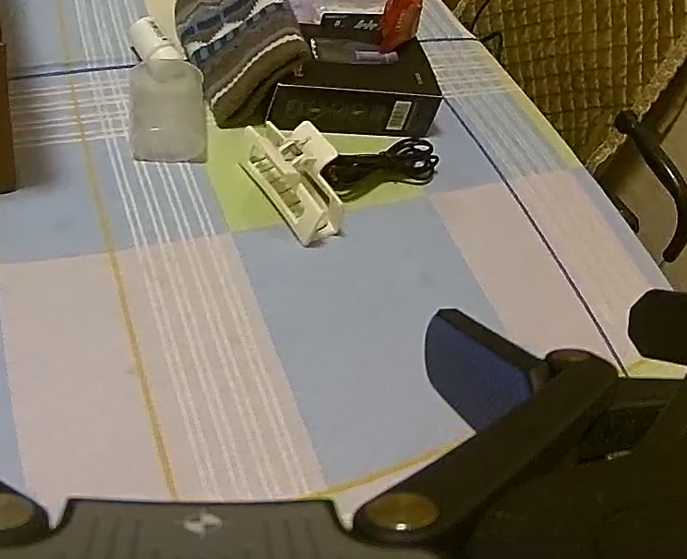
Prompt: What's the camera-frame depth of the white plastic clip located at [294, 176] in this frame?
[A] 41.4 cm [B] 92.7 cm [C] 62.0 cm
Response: A

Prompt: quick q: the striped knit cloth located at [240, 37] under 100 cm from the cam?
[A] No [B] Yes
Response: B

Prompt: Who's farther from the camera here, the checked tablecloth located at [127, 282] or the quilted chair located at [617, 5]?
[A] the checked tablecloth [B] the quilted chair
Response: B

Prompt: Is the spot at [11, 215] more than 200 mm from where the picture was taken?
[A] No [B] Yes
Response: B

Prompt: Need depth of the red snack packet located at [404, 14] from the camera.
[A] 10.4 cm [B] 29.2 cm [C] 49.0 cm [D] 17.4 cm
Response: C

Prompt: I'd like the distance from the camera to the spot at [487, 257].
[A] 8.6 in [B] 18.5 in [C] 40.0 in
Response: B

